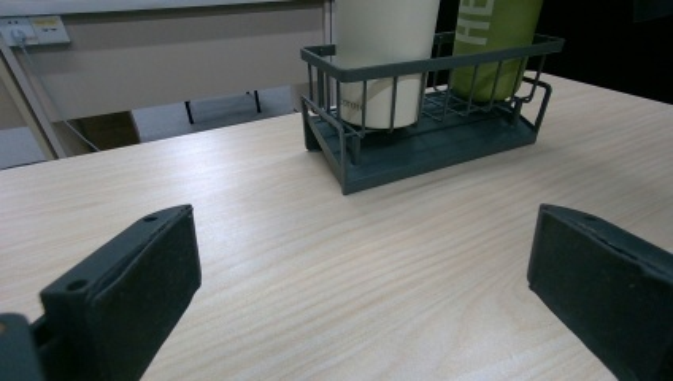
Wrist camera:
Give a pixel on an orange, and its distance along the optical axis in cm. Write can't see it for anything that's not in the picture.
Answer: can't see it
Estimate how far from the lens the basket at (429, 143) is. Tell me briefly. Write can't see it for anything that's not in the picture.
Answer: Roughly 33.2 cm.
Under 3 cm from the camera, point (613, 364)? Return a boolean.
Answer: False
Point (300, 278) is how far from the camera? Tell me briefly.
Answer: Roughly 21.9 cm from the viewpoint.
